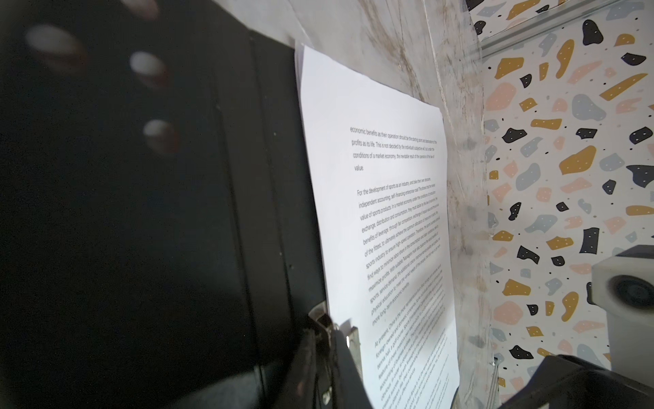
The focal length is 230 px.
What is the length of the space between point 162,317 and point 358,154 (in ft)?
0.36

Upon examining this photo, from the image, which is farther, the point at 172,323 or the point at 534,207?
the point at 534,207

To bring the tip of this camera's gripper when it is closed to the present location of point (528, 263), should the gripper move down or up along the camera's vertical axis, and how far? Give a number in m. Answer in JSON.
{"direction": "down", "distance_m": 0.058}

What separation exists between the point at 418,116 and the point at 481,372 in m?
0.46

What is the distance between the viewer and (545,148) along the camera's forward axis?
1.684 feet

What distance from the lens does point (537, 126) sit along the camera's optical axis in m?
0.52

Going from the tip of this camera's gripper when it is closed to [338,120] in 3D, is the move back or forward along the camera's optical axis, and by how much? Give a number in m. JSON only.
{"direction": "forward", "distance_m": 0.022}

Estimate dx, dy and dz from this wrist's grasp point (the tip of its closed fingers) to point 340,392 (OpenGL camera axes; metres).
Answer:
(0.006, 0.006, 0.032)

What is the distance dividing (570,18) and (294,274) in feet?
2.47

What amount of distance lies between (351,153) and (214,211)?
7.9cm

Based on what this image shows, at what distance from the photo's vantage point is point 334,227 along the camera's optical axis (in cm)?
11.1

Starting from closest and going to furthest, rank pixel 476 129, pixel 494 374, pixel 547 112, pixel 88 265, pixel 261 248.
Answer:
pixel 88 265 < pixel 261 248 < pixel 476 129 < pixel 547 112 < pixel 494 374

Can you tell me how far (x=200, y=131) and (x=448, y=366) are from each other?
304mm

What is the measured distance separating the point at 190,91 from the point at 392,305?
15.3 centimetres

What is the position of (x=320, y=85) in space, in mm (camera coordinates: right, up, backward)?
(-1, 57, -106)

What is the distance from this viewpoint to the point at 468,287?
1.157 feet

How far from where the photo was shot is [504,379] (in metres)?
0.59

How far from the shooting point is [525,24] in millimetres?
494

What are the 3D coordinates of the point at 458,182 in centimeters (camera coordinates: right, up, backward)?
(19.2, 4.4, -32.0)

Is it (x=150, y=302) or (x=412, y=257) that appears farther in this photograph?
(x=412, y=257)

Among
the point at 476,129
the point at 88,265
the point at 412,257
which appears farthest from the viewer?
the point at 476,129

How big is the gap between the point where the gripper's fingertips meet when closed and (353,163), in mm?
85

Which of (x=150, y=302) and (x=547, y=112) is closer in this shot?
(x=150, y=302)

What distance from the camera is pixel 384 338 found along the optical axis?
14.5 centimetres

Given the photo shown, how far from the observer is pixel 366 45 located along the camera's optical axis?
0.476 feet

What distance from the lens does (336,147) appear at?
11.4 centimetres

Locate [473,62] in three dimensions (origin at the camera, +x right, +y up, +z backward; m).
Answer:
(0.294, 0.277, -0.441)
